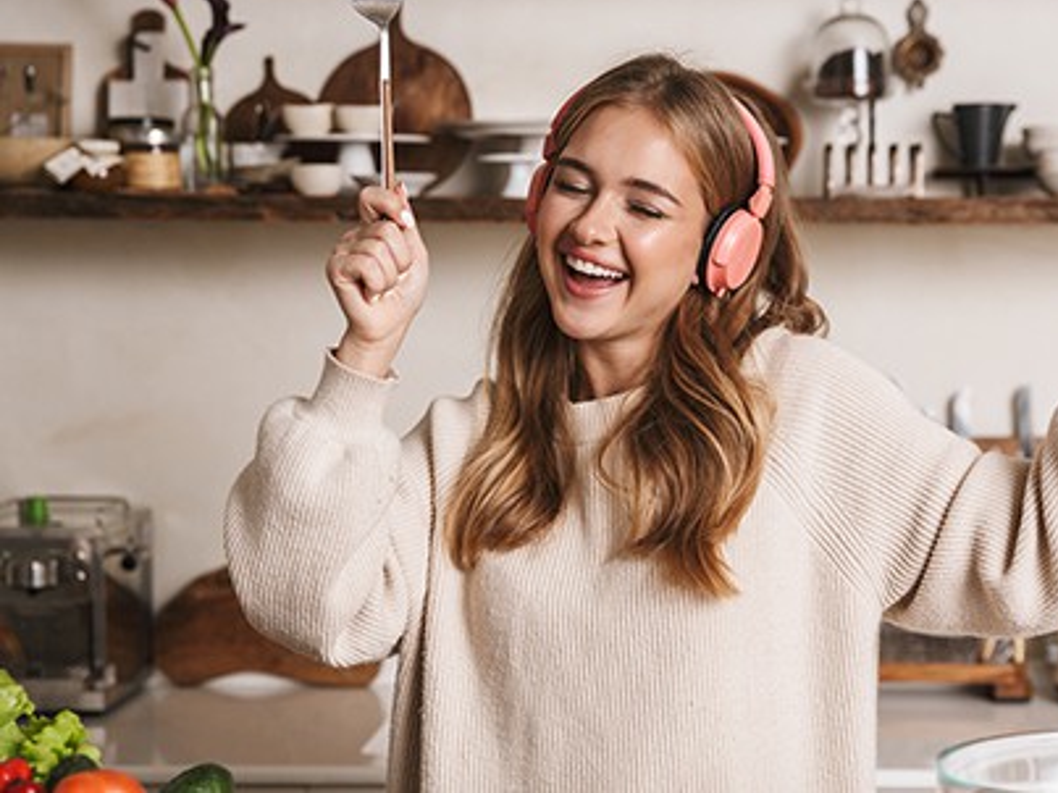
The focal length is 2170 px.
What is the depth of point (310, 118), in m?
3.10
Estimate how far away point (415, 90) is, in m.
3.24
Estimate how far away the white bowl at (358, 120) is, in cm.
310.5
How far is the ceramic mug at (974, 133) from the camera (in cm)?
312.5
